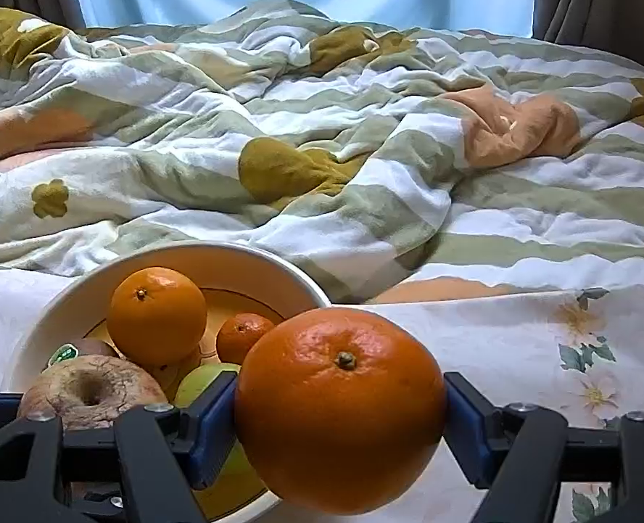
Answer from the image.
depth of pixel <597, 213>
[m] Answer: About 0.650 metres.
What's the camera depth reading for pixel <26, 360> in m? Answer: About 0.282 metres.
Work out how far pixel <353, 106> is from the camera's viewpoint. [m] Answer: About 0.882 metres.
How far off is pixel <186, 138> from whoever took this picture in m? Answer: About 0.792 metres.
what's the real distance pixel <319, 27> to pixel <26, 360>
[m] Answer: About 1.014 metres.
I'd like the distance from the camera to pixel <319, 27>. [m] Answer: About 1.105 metres.
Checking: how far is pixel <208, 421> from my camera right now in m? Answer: About 0.105 metres.
